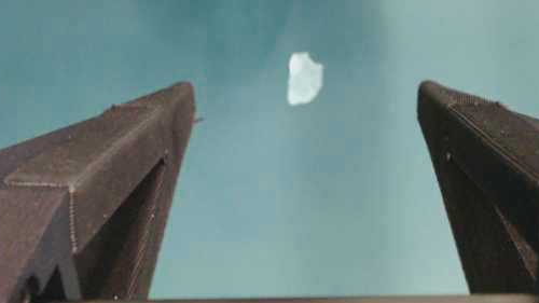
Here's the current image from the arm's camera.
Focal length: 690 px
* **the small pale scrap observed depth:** 9 inches
